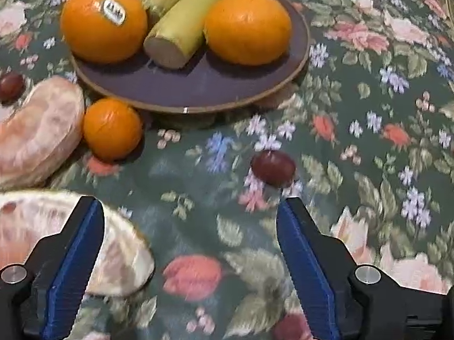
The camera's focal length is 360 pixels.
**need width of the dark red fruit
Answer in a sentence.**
For the dark red fruit, the width is 0.028 m.

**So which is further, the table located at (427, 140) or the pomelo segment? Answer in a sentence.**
Comparing the pomelo segment and the table, the more distant object is the table.

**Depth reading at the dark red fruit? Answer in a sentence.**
The z-distance from the camera to the dark red fruit is 0.197 m.

